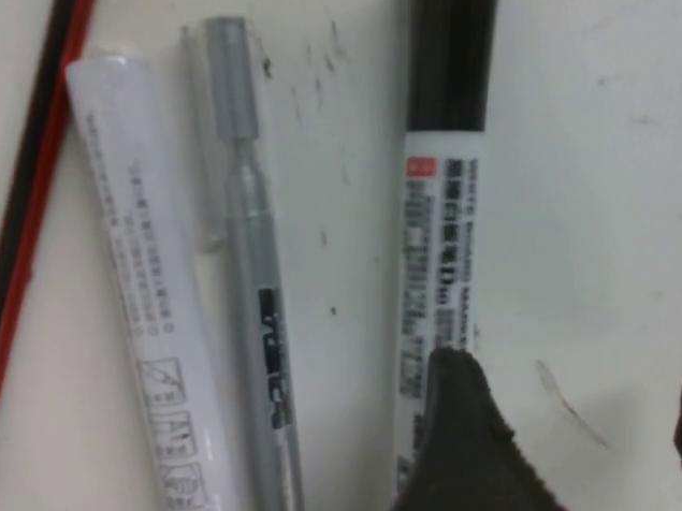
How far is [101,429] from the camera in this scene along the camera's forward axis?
139 millimetres

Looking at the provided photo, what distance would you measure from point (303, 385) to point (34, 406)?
0.06 m

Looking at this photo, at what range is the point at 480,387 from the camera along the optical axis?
95 millimetres

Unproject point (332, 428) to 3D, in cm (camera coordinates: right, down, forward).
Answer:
(-0.2, 3.8, 14.2)

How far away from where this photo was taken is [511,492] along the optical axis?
0.07 metres

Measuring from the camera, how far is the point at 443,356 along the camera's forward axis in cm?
11.0

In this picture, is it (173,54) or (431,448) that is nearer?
(431,448)

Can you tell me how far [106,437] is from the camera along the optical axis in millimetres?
140

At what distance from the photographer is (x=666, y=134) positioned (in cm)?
13.7

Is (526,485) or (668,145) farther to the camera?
(668,145)

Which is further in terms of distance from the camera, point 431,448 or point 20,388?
point 20,388

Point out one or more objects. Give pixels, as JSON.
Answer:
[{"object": "white tube", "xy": [148, 320]}, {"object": "grey pen", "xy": [251, 298]}]

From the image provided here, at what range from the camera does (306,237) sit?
0.437ft

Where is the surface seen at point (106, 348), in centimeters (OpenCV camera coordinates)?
(-4.9, 1.9, 13.6)

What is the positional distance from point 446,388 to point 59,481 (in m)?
0.09

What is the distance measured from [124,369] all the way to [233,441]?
0.03m

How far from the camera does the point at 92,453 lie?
0.461 ft

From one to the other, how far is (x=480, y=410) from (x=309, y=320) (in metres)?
0.06
